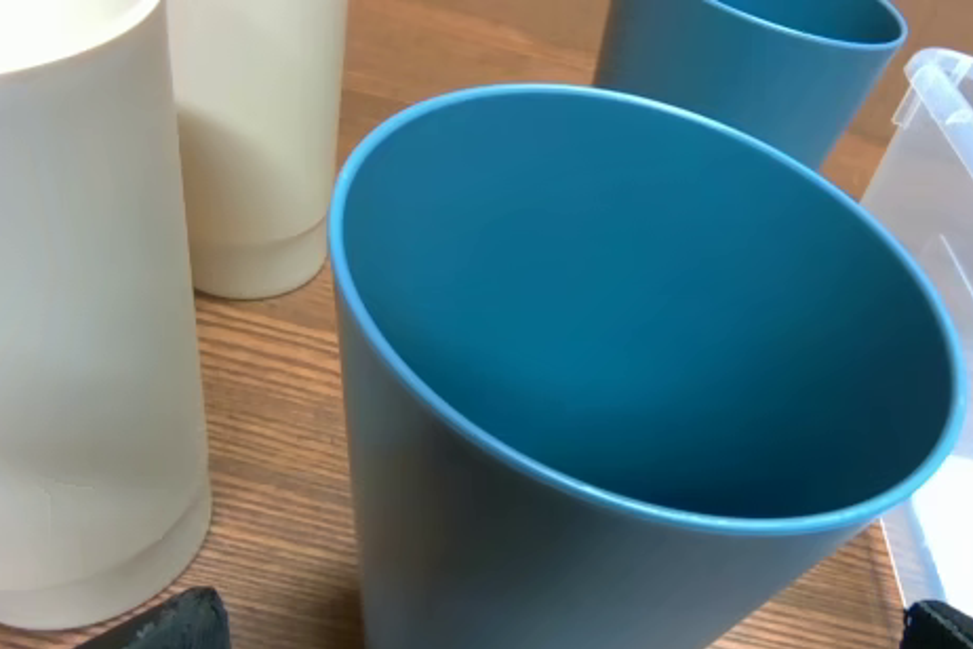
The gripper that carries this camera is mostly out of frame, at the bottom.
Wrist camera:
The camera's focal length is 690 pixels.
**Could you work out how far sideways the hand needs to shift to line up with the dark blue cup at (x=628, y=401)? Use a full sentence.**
Compared with the fingertips, the dark blue cup at (x=628, y=401) sits off to the side by 15 millimeters to the right.

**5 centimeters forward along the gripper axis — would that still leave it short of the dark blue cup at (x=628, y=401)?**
yes

